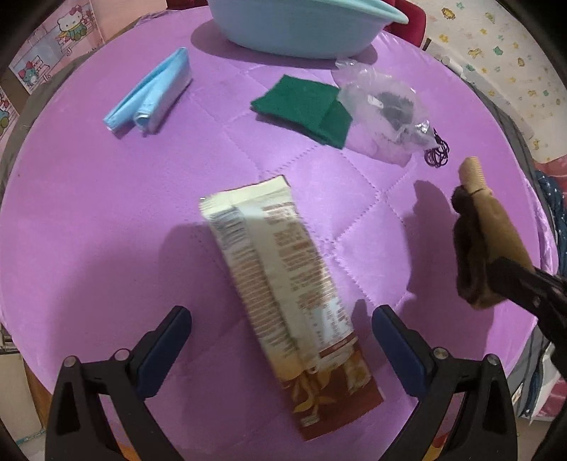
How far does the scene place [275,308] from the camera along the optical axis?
10.5 cm

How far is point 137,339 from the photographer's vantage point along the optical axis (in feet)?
0.349

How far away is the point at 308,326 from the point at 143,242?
11.2 centimetres

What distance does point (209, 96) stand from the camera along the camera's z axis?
154 millimetres

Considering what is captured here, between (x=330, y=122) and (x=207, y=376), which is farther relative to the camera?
(x=330, y=122)

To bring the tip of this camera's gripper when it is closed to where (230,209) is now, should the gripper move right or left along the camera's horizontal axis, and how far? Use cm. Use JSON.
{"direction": "left", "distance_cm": 2.7}

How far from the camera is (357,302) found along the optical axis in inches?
4.91

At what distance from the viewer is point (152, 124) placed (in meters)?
0.129

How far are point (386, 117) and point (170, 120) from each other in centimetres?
18.9

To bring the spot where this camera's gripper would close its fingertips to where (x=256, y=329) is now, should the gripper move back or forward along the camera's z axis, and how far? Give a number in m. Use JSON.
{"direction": "back", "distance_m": 0.030}

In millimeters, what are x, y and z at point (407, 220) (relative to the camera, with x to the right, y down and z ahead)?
(95, -19, 141)

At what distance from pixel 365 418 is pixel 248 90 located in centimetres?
27.6

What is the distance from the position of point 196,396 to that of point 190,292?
0.067m

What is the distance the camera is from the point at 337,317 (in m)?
0.110

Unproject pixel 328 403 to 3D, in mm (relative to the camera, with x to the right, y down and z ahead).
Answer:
(28, 90, 99)

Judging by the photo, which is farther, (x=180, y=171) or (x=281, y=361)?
(x=180, y=171)

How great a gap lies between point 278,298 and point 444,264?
0.134 m

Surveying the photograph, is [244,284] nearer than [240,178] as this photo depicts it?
Yes

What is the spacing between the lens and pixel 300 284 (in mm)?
109

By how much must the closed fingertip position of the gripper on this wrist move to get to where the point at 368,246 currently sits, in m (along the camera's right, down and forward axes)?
(0.058, -0.034, 0.003)

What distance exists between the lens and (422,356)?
0.062 m

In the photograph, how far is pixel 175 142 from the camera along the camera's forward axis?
0.458ft

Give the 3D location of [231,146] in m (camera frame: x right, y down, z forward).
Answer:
(-0.035, -0.071, 0.143)

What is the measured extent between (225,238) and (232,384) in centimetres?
8.6

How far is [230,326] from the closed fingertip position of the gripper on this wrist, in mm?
33
